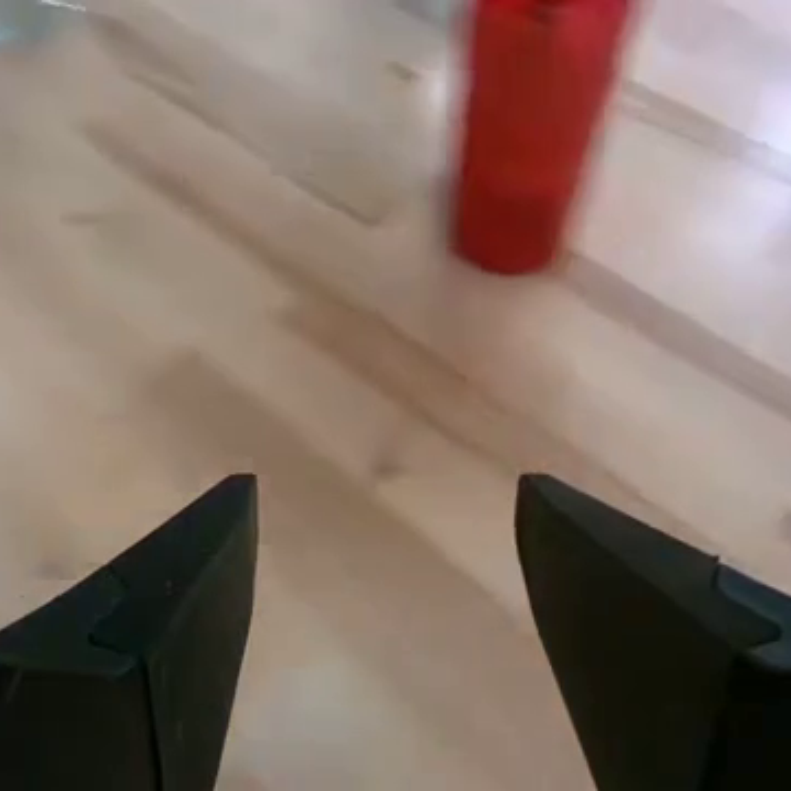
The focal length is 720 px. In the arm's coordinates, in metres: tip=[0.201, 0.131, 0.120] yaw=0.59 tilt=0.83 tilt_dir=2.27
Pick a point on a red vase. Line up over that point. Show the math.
Red vase: pixel (530, 132)
Spot straight below the gripper: (416, 634)
Offset right in the image ≈ 0.044 m
Offset up in the image ≈ 0.147 m
Image right, in the arm's axes = (cos(yaw), sin(yaw)) = (cos(0.59), sin(0.59)) = (0.831, 0.556)
Image up, in the arm's axes = (-sin(yaw), cos(yaw)) = (-0.556, 0.831)
Move = offset right · image right + offset up · image up = 0.044 · (0.831, 0.556) + 0.147 · (-0.556, 0.831) = (-0.045, 0.147) m
Goal = tip + move = (0.201, 0.131) + (-0.045, 0.147) = (0.156, 0.278) m
Length of the move = √((-0.045)² + 0.147²) = 0.154 m
Lined up already (within 0.02 m)? 0.154 ≥ 0.02, so no
